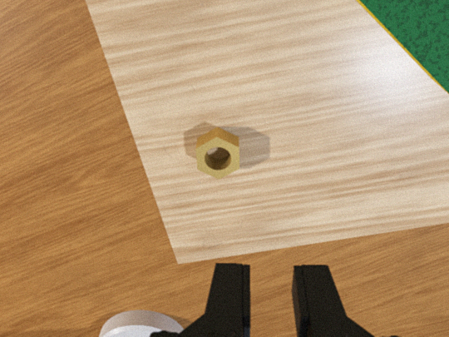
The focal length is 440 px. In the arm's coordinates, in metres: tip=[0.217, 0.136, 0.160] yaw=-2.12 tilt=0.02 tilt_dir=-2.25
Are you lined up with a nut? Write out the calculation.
Nut: at (214, 163)
Spot straight below the gripper: (250, 71)
Error right in the picture ≈ -0.027 m
Error up in the picture ≈ -0.072 m
Picture right, in the arm's axes = (cos(yaw), sin(yaw)) = (cos(-2.12), sin(-2.12)) = (-0.522, -0.853)
Picture up, in the arm's axes = (-sin(yaw), cos(yaw)) = (0.853, -0.522)
Move = error right * picture right + error up * picture up = -0.027 * (-0.522, -0.853) + (-0.072) * (0.853, -0.522) = (-0.047, 0.061) m
Target = tip + move = (0.217, 0.136) + (-0.047, 0.061) = (0.170, 0.197) m
Length of the move = sqrt((-0.047)^2 + 0.061^2) = 0.077 m
Lined up (within 0.02 m)? 0.077 >= 0.02, so no
